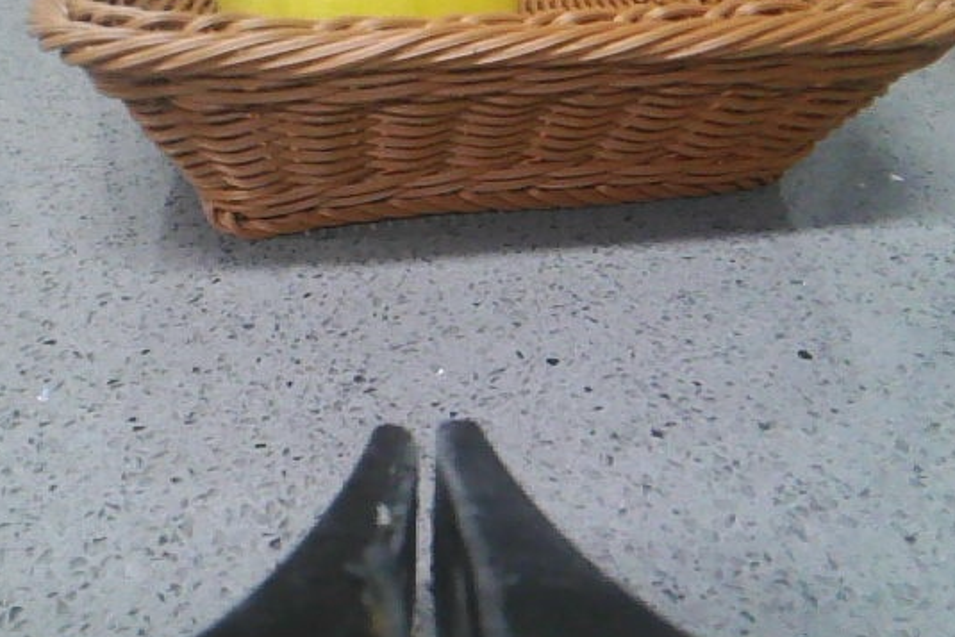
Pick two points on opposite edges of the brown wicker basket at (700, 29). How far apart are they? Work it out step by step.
Real span: about 20.1 cm
Edge pixels: (68, 61), (930, 61)
Apparent span = 930 - 68 = 862 px
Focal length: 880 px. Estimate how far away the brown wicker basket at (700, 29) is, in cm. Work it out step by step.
Depth = focal length * real span / apparent span = 880 * 20.1 / 862 = 20.5 cm
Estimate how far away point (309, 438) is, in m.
0.183
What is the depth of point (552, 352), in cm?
20.6
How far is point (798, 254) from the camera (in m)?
0.241
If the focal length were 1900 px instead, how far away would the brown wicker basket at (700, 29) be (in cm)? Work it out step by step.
Depth = focal length * real span / apparent span = 1900 * 20.1 / 862 = 44.3 cm
